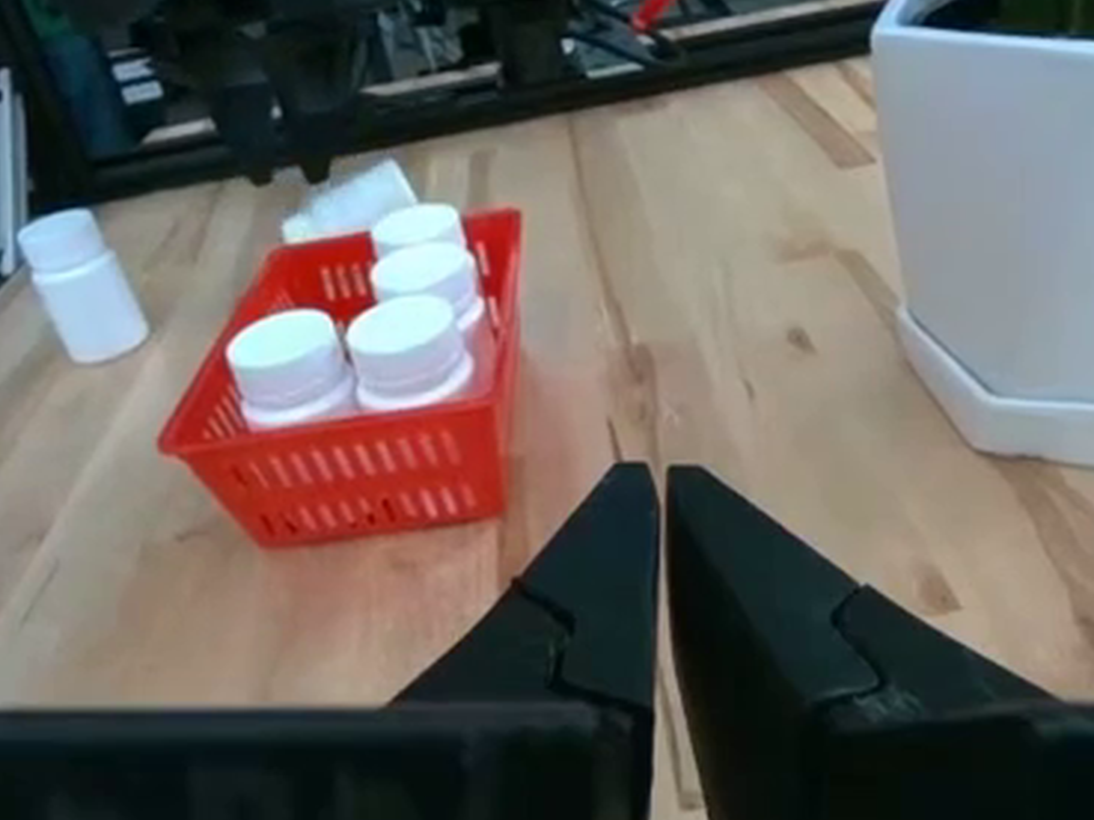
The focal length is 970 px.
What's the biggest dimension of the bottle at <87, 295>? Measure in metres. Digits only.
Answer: 0.075
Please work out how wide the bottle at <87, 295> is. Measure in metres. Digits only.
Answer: 0.041
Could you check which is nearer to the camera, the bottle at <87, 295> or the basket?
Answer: basket
